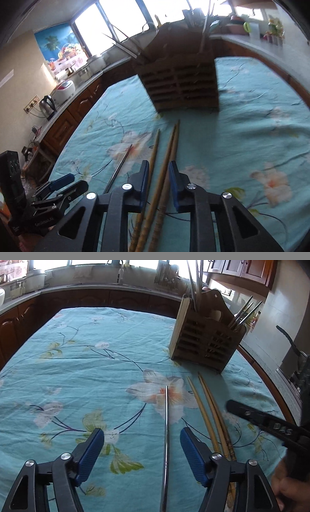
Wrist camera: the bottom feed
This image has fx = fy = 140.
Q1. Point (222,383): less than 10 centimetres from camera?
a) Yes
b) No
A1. b

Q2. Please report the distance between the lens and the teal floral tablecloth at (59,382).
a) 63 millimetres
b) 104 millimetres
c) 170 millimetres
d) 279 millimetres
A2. c

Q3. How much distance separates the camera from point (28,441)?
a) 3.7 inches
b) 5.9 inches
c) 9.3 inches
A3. a

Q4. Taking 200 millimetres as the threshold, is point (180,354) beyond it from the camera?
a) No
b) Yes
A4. b

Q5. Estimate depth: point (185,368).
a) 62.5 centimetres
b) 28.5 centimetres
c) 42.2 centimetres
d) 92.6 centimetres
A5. b

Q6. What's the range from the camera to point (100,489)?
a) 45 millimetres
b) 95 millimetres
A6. b

